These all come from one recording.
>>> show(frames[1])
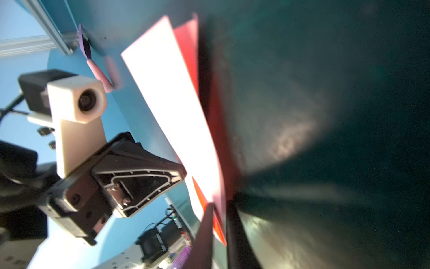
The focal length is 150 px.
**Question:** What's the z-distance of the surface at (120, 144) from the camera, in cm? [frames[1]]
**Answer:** 14.7

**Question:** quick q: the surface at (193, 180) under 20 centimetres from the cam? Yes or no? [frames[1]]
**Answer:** yes

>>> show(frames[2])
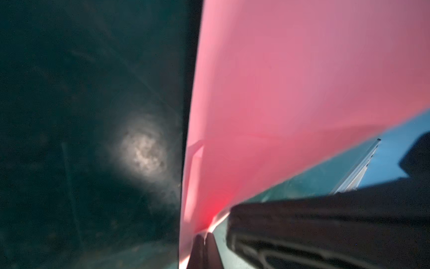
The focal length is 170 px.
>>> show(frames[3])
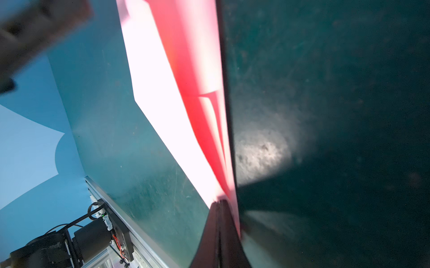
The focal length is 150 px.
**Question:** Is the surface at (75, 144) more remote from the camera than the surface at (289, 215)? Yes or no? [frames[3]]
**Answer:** yes

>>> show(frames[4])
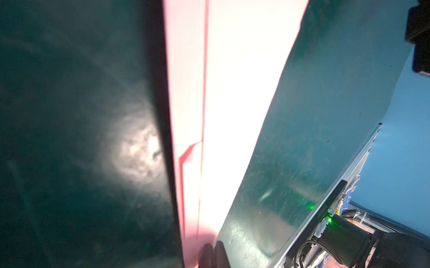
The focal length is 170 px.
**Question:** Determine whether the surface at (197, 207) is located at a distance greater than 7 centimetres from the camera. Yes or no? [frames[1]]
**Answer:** yes

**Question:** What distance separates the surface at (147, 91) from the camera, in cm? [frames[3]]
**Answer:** 12.0

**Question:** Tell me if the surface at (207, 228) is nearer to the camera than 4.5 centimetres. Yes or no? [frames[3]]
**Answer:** no

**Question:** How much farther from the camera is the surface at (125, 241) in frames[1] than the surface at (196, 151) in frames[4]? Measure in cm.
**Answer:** 65.1

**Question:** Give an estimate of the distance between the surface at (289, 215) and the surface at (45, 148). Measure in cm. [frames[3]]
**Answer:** 71.3

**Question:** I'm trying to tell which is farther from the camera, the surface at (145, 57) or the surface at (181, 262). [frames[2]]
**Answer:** surface at (181, 262)

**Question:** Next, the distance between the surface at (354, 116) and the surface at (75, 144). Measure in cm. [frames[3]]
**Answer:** 72.1

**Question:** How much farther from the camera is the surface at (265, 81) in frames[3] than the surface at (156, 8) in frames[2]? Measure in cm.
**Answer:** 2.1

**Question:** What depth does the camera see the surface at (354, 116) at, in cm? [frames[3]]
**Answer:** 4.8

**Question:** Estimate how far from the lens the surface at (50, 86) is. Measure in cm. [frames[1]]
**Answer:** 10.8

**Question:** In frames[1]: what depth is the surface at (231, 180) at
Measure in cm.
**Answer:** 8.2

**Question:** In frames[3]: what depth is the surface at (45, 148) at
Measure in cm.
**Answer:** 48.0

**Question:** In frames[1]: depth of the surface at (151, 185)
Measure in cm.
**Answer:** 14.9

